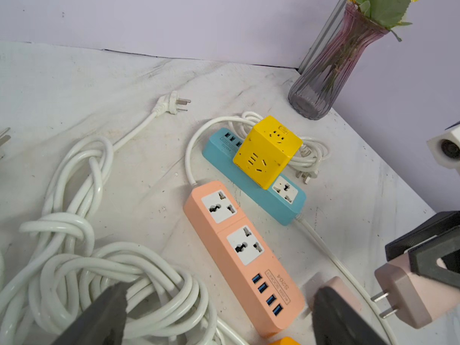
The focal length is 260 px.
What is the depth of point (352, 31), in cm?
50.2
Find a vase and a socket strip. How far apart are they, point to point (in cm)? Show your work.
Vase: pixel (316, 89), depth: about 57.8 cm
Socket strip: pixel (268, 294), depth: about 24.9 cm
Offset in the image plane: about 31.6 cm
Depth offset = 57.8 - 24.9 = 32.9 cm
Total distance = sqrt(offset in the image plane^2 + depth offset^2) = sqrt(31.6^2 + 32.9^2) = 45.6 cm
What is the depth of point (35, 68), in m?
0.363
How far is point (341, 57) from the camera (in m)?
0.535
